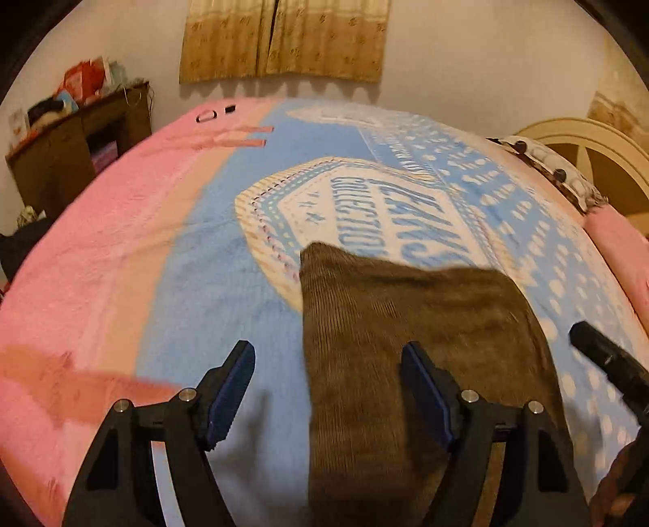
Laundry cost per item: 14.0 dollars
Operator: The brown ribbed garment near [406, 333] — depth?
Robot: 15.3 cm
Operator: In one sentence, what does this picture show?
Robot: It shows black gripper jaws over a bed with a colorful patterned blanket and a brown ribbed cloth lying on it.
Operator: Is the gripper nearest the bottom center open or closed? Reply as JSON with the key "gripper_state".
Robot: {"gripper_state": "open"}
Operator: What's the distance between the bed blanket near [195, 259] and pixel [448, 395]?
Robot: 22.6 cm
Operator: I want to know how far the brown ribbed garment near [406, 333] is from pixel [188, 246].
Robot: 21.3 cm
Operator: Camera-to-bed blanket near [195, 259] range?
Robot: 21.5 cm
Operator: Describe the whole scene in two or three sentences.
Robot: A brown ribbed cloth lies on a bed covered with a pink, orange and blue patterned blanket, with dark gripper jaws reaching in from the bottom of the view. Pillows and a curved headboard are on the right. In the background are yellowish curtains on a pale wall and a dark wooden cabinet with assorted items on top.
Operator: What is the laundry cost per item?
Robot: 14.0 dollars
